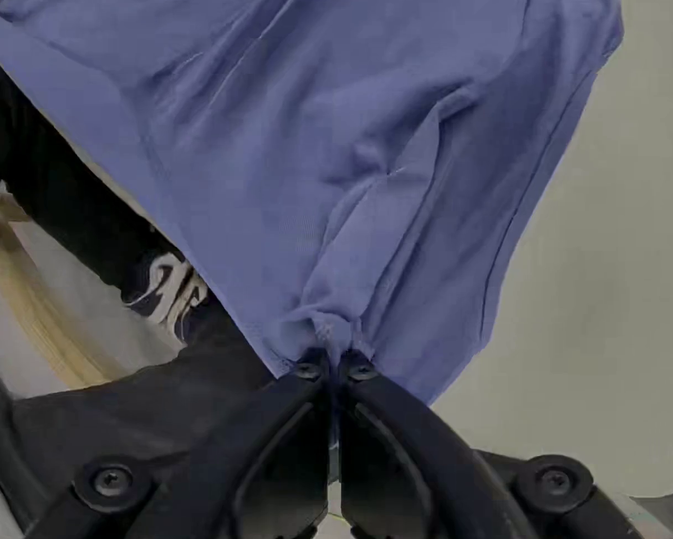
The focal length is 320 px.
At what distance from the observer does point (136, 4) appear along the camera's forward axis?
10.9 centimetres

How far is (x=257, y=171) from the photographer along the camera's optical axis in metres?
0.128

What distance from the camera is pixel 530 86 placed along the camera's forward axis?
0.373 ft

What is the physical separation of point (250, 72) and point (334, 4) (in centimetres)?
5.2

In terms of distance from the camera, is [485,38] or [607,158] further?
[607,158]

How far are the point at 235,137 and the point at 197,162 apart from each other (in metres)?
0.023

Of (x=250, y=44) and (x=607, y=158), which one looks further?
(x=607, y=158)

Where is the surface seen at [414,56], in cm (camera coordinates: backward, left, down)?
(-11.1, -3.4, -8.9)

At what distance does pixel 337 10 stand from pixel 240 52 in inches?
1.98

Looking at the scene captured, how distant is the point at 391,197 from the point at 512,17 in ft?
0.375

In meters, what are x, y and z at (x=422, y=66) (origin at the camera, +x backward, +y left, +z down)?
(-0.110, -0.037, -0.084)

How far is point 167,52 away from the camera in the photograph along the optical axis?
11.9cm

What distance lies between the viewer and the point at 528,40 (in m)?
0.107

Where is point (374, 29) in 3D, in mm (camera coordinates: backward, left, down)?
(-112, -18, -105)

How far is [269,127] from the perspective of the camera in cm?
12.1

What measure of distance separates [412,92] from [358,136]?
3.0 centimetres

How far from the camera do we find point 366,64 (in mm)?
115

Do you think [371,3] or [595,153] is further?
[595,153]

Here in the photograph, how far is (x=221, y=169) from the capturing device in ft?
0.428

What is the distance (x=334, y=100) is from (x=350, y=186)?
3.7cm

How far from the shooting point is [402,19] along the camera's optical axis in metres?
0.109
